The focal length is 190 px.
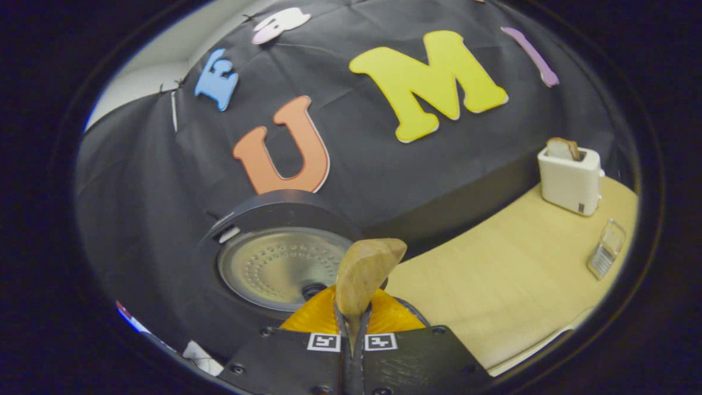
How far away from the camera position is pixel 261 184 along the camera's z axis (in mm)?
589

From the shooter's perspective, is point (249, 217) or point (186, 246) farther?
point (186, 246)

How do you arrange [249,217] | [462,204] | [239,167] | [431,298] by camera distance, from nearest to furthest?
[249,217] < [431,298] < [462,204] < [239,167]

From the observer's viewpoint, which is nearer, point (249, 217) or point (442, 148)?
point (249, 217)

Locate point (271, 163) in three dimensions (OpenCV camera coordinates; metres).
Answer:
(-0.246, -0.124, 0.565)

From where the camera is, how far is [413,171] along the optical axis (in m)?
0.496

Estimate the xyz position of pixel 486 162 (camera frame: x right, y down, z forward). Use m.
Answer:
(0.377, -0.120, 0.442)

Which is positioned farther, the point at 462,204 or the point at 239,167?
the point at 239,167

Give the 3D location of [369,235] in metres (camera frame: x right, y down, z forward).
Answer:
(0.057, 0.127, 0.578)

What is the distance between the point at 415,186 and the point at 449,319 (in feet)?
1.266

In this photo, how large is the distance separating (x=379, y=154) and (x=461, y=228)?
0.362 metres

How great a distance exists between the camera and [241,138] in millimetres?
559

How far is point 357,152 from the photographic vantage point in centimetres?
51.0

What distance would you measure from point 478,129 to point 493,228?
327 mm

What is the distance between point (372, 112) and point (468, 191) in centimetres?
36.1

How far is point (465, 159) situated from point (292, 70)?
58.7cm

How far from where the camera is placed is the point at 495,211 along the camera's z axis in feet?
1.643

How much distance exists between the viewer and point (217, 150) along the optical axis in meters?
0.579

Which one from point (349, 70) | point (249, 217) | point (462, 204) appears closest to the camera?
point (249, 217)

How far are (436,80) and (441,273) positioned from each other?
0.579 metres

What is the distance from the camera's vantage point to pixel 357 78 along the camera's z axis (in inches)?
17.39

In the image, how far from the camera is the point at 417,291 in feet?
1.370

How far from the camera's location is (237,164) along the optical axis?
0.587 metres
